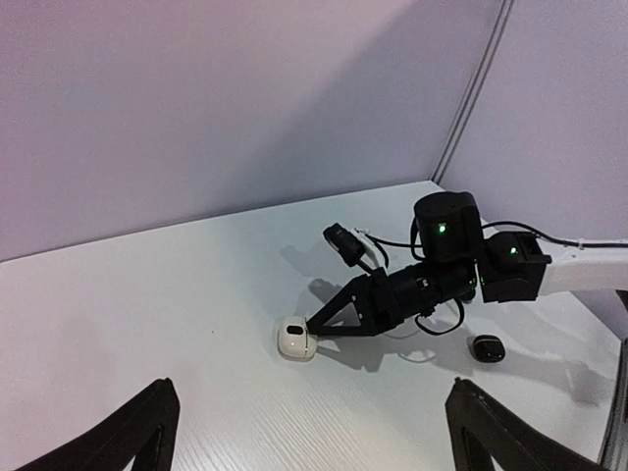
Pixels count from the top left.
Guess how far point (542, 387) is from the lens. approximately 400 mm
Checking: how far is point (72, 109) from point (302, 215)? approximately 419 mm
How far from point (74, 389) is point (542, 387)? approximately 625 mm
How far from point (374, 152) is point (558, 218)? approximately 512 mm
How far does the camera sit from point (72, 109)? approximately 300 mm
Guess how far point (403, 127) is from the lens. approximately 721 mm
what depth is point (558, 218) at approximately 694 mm
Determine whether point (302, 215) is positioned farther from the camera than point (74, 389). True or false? true
